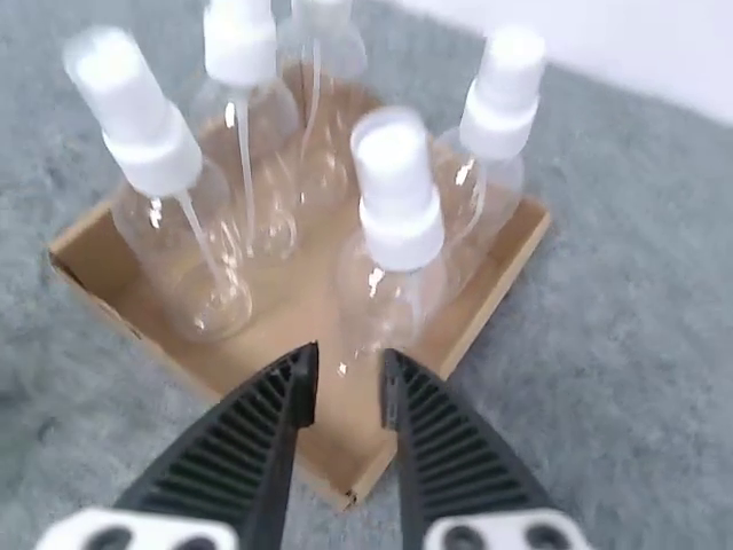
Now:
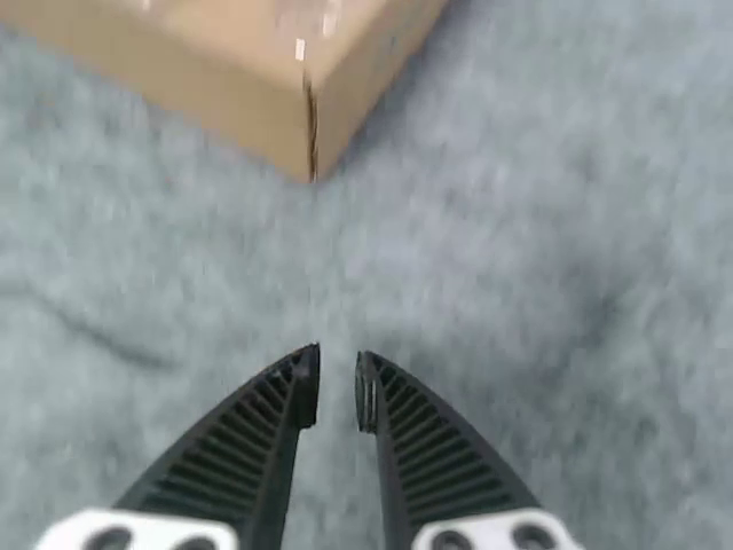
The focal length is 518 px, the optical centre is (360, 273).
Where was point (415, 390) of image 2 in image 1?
on the gripper
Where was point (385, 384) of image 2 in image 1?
on the gripper
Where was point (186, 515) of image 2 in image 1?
on the gripper
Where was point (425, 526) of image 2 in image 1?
on the gripper
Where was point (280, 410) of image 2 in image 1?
on the gripper
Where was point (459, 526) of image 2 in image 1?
on the gripper
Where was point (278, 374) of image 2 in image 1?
on the gripper
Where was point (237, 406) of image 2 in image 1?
on the gripper
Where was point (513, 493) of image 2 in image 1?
on the gripper
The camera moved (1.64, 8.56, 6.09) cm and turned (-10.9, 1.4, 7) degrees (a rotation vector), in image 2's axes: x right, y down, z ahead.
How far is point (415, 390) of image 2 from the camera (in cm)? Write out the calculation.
Match in image 1: it moves with the camera, so can't triangulate
Estimated depth: about 11.3 cm
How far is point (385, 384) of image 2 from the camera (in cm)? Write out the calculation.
Match in image 1: it moves with the camera, so can't triangulate
Estimated depth: about 12.0 cm
